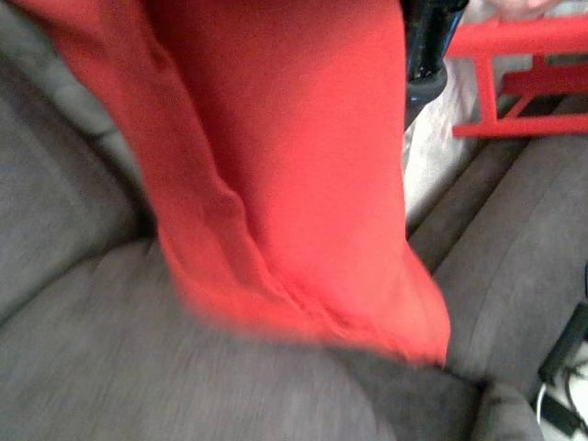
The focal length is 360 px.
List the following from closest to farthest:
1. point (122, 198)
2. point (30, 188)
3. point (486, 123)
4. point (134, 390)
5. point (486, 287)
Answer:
point (134, 390) → point (30, 188) → point (122, 198) → point (486, 287) → point (486, 123)

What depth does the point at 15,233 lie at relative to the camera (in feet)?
0.63

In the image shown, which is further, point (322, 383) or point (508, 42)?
point (508, 42)

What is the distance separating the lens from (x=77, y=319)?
0.17 metres

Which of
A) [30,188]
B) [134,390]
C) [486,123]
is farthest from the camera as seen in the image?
[486,123]

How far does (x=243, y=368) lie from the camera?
176mm

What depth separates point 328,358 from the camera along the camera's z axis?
0.21m

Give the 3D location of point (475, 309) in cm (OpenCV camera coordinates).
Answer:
(37.8, 19.1, 76.6)

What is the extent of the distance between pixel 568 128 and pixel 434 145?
0.34 meters

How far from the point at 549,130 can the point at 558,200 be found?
22.2cm

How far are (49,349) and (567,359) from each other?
1.02 meters

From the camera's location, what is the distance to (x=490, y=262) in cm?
82.4

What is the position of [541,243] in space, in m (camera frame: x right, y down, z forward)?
(0.560, 0.055, 0.825)

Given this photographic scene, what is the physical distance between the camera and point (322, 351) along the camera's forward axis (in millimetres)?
211

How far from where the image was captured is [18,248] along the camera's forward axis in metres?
0.19

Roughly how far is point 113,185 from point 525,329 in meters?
0.83

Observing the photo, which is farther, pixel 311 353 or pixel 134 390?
pixel 311 353

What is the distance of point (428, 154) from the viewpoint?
3.703 feet

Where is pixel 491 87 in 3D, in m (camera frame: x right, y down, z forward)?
(0.542, -0.363, 1.001)

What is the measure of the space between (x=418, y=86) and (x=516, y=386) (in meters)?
0.92

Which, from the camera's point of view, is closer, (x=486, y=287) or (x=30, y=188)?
(x=30, y=188)

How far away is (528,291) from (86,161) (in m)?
0.86

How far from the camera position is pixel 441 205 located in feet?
3.48
